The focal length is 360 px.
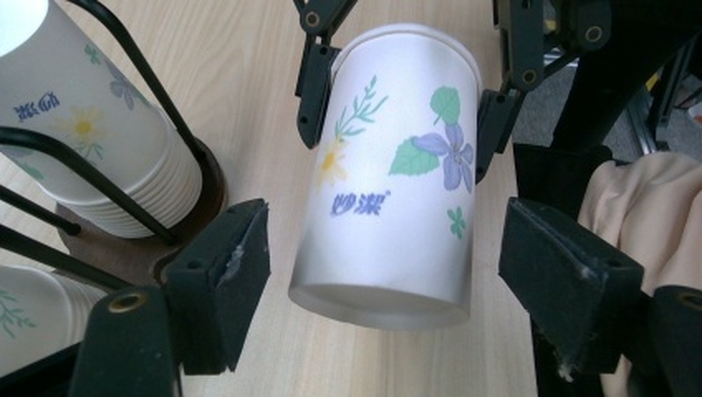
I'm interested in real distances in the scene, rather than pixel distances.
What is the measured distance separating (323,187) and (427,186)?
3.0cm

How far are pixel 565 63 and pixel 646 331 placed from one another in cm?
9.9

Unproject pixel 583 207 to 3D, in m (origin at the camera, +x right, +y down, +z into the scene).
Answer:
(0.205, 0.008, 0.315)

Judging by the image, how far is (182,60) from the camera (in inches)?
12.44

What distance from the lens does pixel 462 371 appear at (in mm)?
210

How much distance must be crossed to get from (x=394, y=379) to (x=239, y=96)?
0.795ft

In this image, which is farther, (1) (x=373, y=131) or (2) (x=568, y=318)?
(1) (x=373, y=131)

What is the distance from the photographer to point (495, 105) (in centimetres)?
12.8

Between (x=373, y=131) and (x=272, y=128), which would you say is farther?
(x=272, y=128)

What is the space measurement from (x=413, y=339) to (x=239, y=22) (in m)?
0.317

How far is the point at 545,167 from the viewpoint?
0.381m

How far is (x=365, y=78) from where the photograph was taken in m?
0.113

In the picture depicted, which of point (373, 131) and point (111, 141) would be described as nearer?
point (373, 131)

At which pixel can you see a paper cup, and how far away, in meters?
[396,177], 0.096 meters

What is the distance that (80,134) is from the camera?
15.2 centimetres

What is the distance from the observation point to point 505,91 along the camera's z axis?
5.07 inches

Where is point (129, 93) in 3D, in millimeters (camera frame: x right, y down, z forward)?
(-107, -51, 172)

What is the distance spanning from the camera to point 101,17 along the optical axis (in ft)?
0.522
